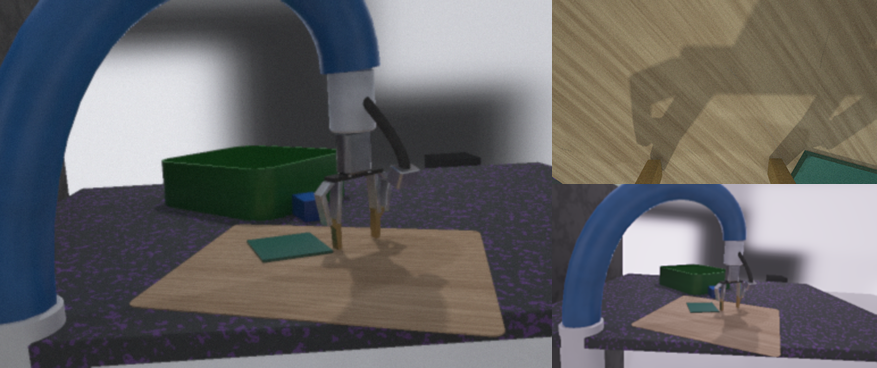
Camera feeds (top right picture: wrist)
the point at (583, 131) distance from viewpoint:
11.2 cm
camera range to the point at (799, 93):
10.1 cm
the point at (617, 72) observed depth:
9.9 cm
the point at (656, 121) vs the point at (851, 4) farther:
The point at (656, 121)
